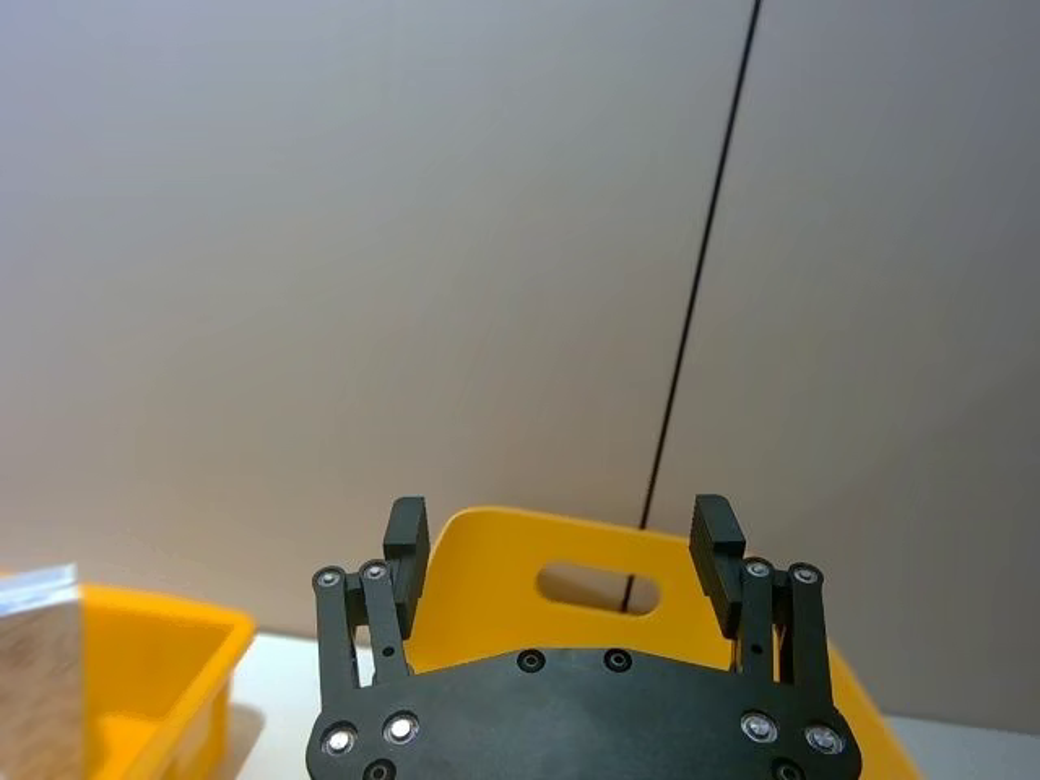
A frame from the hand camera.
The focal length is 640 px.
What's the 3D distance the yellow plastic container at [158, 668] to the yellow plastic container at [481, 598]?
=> Somewhere around 18.4cm.
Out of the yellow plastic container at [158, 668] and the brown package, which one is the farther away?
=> The yellow plastic container is farther.
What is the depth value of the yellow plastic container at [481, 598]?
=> Estimated at 41.1cm.
